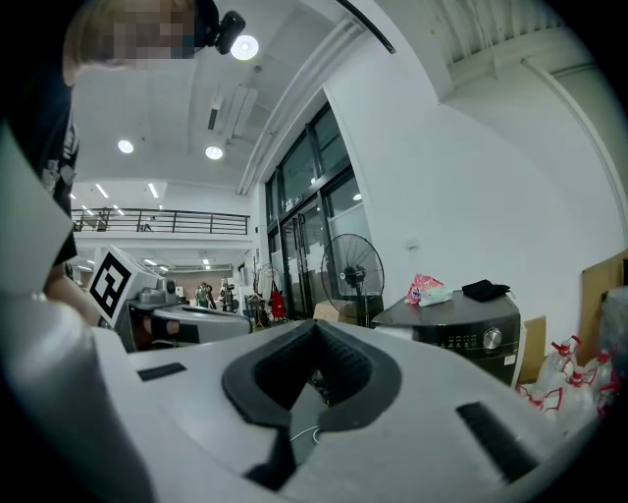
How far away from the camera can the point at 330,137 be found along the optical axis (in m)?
2.544

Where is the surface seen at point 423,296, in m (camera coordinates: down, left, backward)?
(0.254, -0.555, -0.632)

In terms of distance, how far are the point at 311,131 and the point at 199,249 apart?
4.934 meters

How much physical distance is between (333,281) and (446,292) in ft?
5.910

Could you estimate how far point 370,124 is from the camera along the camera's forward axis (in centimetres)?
137.6

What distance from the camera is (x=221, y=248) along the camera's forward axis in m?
4.653

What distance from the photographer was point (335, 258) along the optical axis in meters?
2.287

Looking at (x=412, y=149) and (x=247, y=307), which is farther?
(x=247, y=307)

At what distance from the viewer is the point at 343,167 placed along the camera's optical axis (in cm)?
204.2

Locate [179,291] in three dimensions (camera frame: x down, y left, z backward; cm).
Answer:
(177.3, 532.8, -448.4)

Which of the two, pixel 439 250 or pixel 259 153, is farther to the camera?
pixel 259 153

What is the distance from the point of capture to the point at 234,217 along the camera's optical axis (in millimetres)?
5057

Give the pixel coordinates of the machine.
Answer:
[473, 329]

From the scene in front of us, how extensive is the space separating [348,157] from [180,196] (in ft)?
18.815

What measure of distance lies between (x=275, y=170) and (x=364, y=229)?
3809mm

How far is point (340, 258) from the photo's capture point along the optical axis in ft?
7.261

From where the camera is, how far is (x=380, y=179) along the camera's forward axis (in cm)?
135.9

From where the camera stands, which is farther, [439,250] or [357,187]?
[357,187]
